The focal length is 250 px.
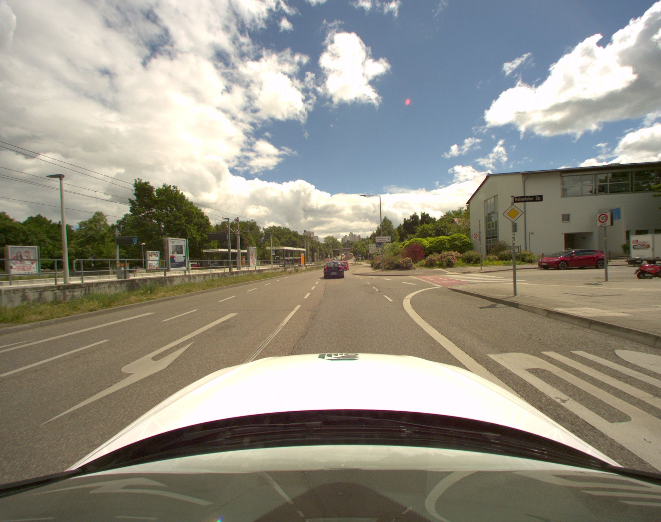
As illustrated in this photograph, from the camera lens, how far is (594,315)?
16.5 ft

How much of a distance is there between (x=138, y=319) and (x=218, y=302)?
113 inches

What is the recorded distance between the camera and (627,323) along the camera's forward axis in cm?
438

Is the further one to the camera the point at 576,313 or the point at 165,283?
the point at 165,283

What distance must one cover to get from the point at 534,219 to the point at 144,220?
55059mm

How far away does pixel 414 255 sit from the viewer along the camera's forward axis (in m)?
27.6

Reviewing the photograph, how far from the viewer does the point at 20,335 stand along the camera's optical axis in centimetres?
540

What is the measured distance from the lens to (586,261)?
745 inches

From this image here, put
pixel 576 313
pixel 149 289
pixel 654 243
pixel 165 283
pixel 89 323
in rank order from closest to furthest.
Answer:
pixel 576 313 → pixel 89 323 → pixel 149 289 → pixel 165 283 → pixel 654 243

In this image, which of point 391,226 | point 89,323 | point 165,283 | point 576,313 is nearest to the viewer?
point 576,313

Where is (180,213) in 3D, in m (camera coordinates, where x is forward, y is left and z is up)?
(37.77, 23.55, 6.92)

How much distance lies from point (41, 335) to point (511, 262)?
30664 millimetres

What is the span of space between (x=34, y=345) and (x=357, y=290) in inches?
403

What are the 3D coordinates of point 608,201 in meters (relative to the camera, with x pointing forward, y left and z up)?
(29.54, -32.66, 6.79)

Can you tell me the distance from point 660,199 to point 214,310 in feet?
156

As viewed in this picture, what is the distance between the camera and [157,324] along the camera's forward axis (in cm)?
621

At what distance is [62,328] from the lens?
5887 millimetres

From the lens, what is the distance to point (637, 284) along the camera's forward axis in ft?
29.6

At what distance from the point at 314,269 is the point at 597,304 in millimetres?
34781

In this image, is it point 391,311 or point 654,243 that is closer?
point 391,311

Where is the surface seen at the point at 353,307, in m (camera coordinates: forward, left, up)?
(8.11, -0.61, -1.54)

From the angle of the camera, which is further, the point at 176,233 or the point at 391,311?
the point at 176,233

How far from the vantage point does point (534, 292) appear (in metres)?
8.48
